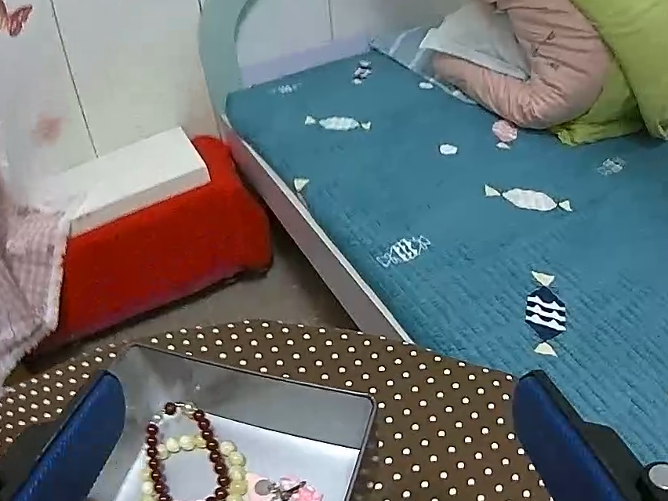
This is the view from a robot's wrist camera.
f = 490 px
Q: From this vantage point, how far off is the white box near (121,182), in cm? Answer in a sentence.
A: The camera sees the white box near (121,182) at a depth of 118.0 cm.
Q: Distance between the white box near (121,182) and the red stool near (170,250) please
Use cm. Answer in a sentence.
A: Going straight from the white box near (121,182) to the red stool near (170,250) covers 22.1 cm.
